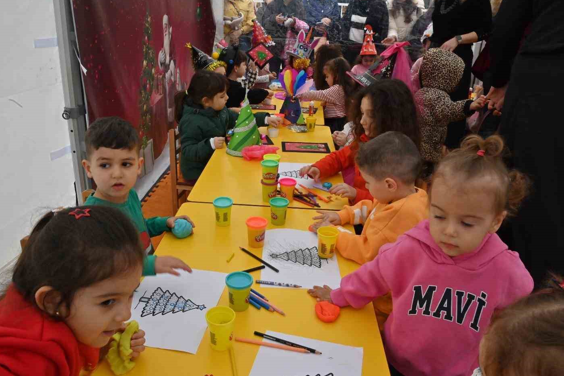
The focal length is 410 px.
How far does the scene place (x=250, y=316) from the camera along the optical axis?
1334 mm

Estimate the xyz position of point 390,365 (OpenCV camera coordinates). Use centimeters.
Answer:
(41, 67, 156)

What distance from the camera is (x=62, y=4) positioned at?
261 cm

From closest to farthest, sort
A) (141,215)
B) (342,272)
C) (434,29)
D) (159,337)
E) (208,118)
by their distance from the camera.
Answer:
(159,337)
(342,272)
(141,215)
(208,118)
(434,29)

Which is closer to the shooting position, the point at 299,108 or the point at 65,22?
the point at 65,22

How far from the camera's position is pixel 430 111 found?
3.48 meters

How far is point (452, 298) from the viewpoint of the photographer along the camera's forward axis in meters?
1.37

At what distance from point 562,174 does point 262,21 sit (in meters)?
6.60

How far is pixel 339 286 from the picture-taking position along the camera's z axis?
1481 millimetres

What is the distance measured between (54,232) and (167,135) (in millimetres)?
4664

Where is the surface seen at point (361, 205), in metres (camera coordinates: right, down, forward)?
(0.40, 0.09, 2.06)

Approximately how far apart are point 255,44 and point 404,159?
17.2 feet

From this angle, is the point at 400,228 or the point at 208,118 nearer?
the point at 400,228

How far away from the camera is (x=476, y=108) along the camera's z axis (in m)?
3.17

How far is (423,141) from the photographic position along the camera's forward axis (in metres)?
3.51

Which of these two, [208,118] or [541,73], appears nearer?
[541,73]

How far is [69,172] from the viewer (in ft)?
9.81

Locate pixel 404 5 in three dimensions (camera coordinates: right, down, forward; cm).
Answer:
(215, -320, 718)

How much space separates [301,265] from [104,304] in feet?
2.66

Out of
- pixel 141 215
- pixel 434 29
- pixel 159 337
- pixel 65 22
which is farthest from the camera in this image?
pixel 434 29

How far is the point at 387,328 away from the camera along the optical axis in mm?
1562

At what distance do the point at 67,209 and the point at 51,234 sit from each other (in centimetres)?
10

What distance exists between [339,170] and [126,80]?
2307mm
